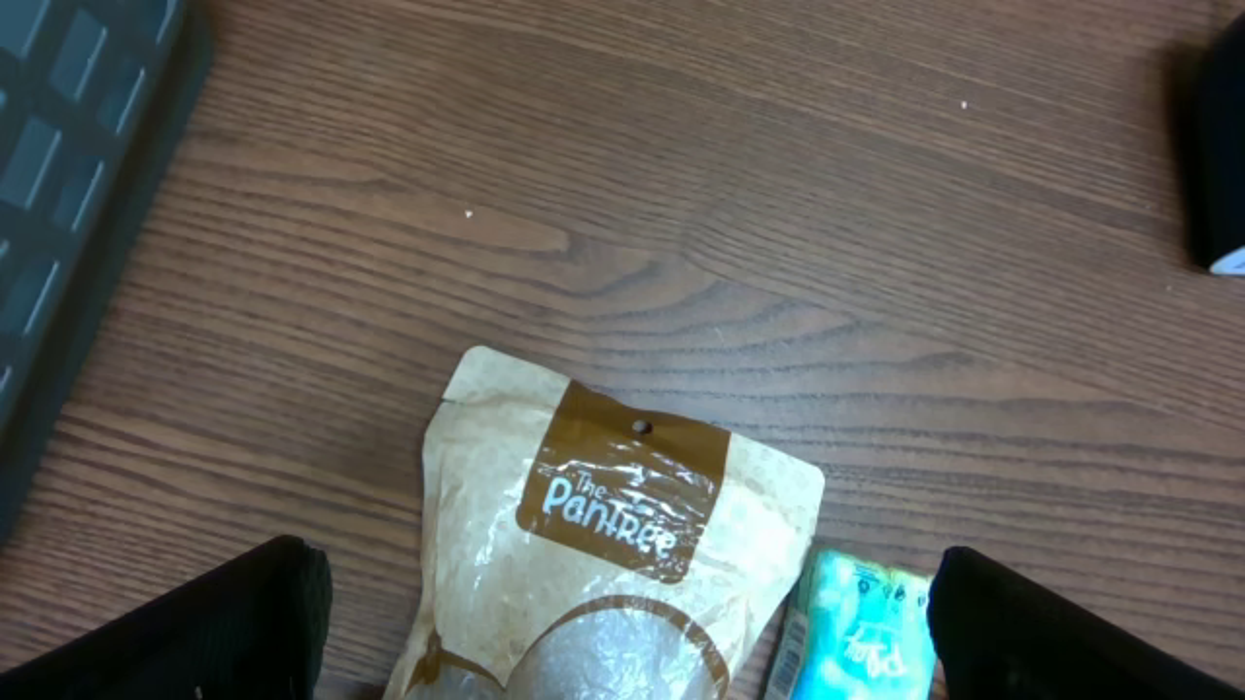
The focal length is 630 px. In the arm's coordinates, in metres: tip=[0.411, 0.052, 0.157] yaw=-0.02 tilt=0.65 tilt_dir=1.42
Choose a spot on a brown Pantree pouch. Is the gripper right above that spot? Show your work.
Brown Pantree pouch: at (604, 525)
Where the gripper would land: (582, 513)
Error right in the picture ≈ 0.008 m
Error up in the picture ≈ -0.005 m
Picture right, in the arm's axes = (cos(yaw), sin(yaw)) = (cos(-0.02), sin(-0.02)) = (1.000, -0.020)
Picture up, in the arm's axes = (-sin(yaw), cos(yaw)) = (0.020, 1.000)
Move = error right × picture right + error up × picture up = 0.008 × (1.000, -0.020) + (-0.005) × (0.020, 1.000) = (0.008, -0.005) m
New position = tip + move = (0.411, 0.052) + (0.008, -0.005) = (0.419, 0.047) m
Distance to move = √(0.008² + (-0.005)²) = 0.009 m
Lined up (within 0.02 m)? 0.009 < 0.02, so yes
